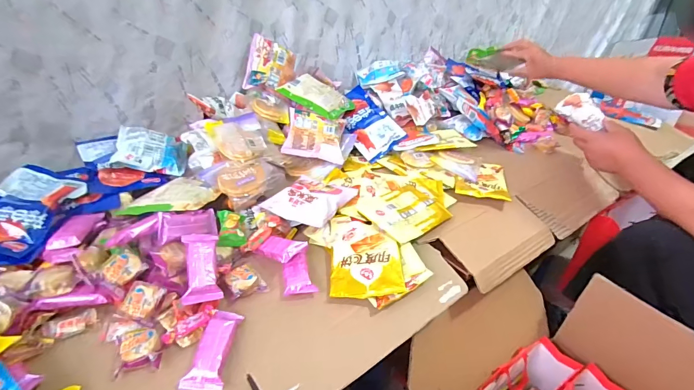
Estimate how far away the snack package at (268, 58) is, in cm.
76.4
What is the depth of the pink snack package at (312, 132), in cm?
71.7
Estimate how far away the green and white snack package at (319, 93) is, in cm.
78.0
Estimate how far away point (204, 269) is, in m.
0.47
